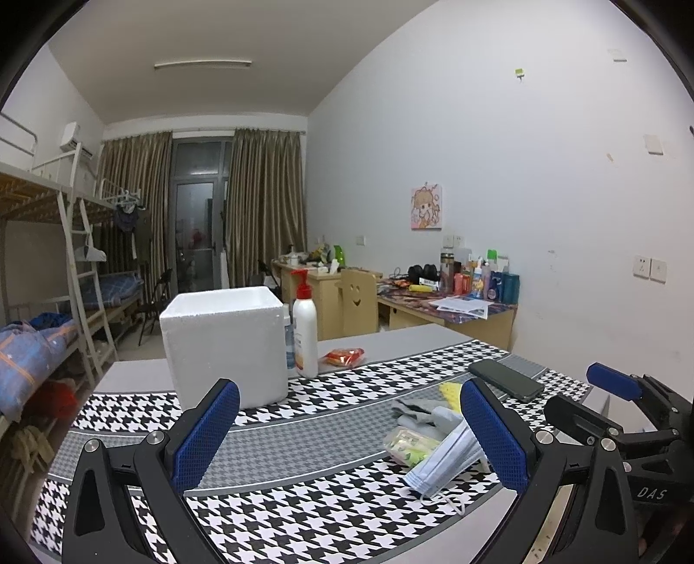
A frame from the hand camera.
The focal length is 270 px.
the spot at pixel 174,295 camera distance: 3.346 metres
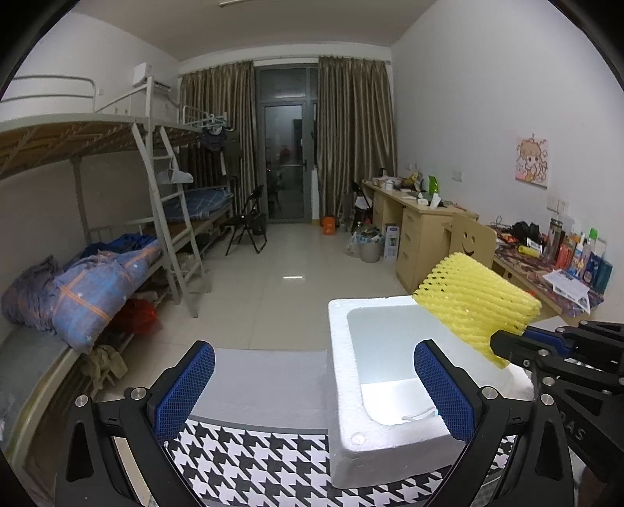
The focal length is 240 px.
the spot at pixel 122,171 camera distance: 1.877 metres
